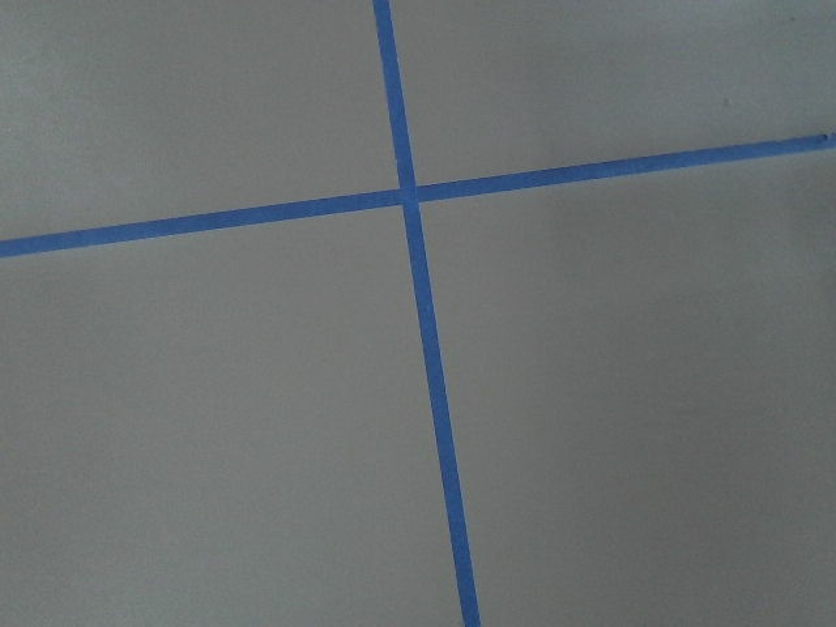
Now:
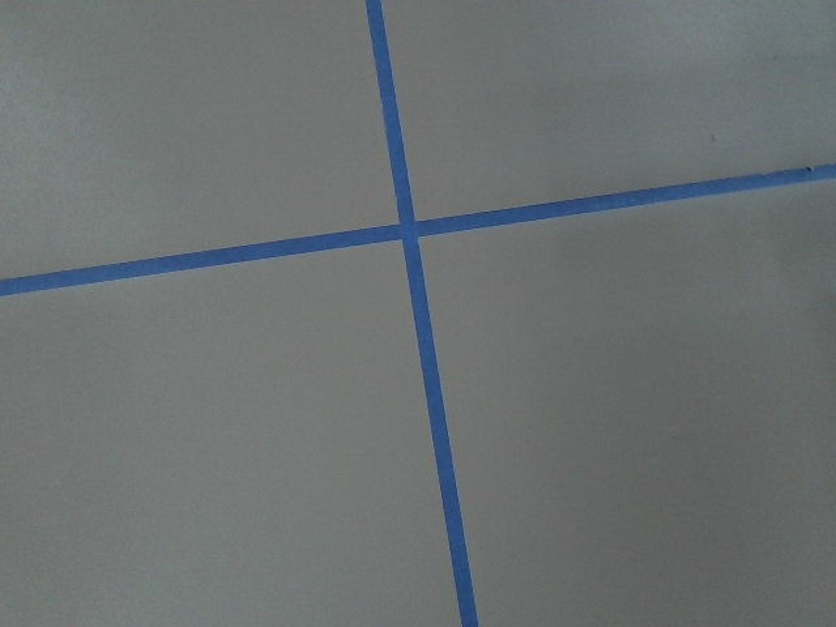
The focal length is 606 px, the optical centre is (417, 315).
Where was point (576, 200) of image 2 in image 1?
[584, 166]
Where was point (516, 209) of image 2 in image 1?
[521, 175]
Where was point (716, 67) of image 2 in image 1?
[731, 28]
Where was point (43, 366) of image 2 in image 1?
[28, 333]
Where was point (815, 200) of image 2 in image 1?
[831, 169]
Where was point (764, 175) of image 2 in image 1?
[779, 142]
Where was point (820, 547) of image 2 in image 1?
[830, 527]
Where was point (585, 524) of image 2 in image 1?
[588, 500]
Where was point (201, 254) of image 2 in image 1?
[193, 218]
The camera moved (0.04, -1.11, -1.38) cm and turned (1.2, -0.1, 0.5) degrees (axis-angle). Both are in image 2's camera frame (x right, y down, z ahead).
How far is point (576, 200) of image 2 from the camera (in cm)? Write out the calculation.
Same point in image 1: (584, 166)
Lens distortion: small
With the camera's turn undone = (584, 166) rotated by (-1.2, 0.1, -0.5) degrees = (583, 178)
Disparity in y = 178 - 200 = -22 px
Pixels from centre = 178 - 315 = -137 px
Depth = (focal length · move down - pixels from centre · move ahead) / disparity = (606 · (-1.11) - (-137) · (-1.38)) / (-22) = (-672.66 - 189.06) / (-22) = -861.72 / (-22) = 39.2 cm
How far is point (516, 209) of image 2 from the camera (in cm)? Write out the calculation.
Same point in image 1: (521, 175)
Lens distortion: small
With the camera's turn undone = (521, 175) rotated by (-1.2, 0.1, -0.5) degrees = (520, 187)
Disparity in y = 187 - 209 = -22 px
Pixels from centre = 187 - 315 = -128 px
Depth = (focal length · move down - pixels from centre · move ahead) / disparity = (606 · (-1.11) - (-128) · (-1.38)) / (-22) = (-672.66 - 176.64) / (-22) = -849.3 / (-22) = 38.6 cm
